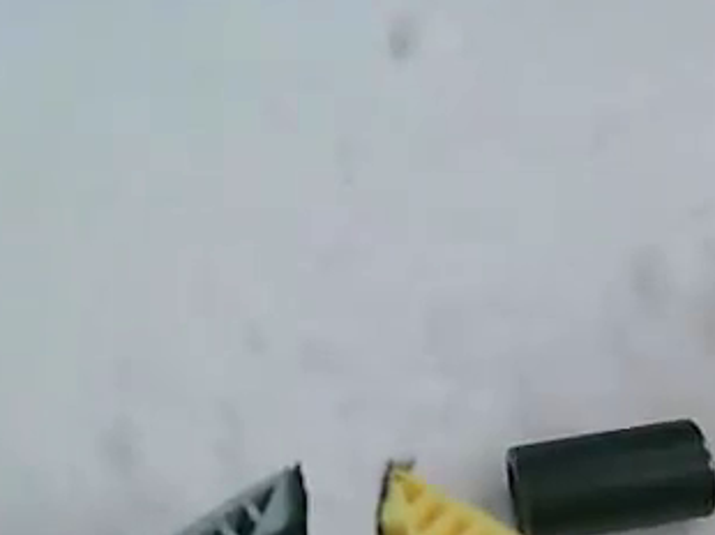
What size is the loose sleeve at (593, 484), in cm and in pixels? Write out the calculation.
Physical size: about 3.5 cm
Edge pixels: (509, 498), (714, 465)
Apparent size = sqrt((714 - 509)^2 + (498 - 465)^2) = 208 px
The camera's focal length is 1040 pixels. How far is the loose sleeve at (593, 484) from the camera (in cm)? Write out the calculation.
Distance = focal length * physical size / apparent size = 1040 * 3.5 / 208 = 17.5 cm
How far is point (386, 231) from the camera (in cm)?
22.3
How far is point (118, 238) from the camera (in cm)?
22.7
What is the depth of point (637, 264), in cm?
21.3
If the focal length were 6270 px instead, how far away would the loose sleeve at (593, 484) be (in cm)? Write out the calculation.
Distance = focal length * physical size / apparent size = 6270 * 3.5 / 208 = 105.5 cm
